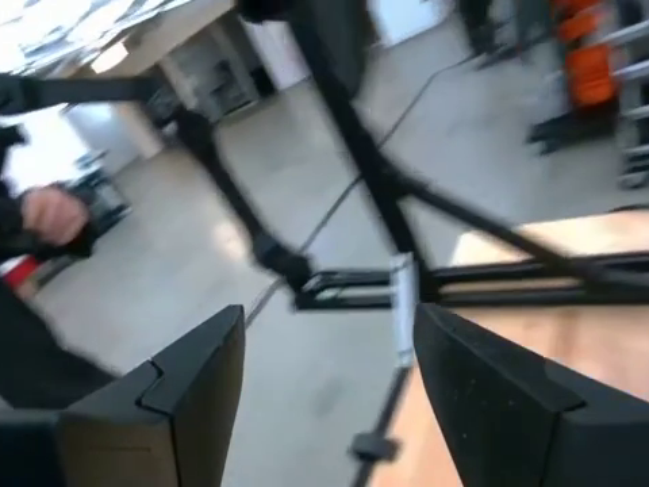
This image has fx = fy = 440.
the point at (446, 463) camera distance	0.47 metres
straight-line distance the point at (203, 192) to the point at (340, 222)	2.64 metres
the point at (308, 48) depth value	0.49 metres
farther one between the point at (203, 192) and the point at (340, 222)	the point at (203, 192)
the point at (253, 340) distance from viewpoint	2.37 metres
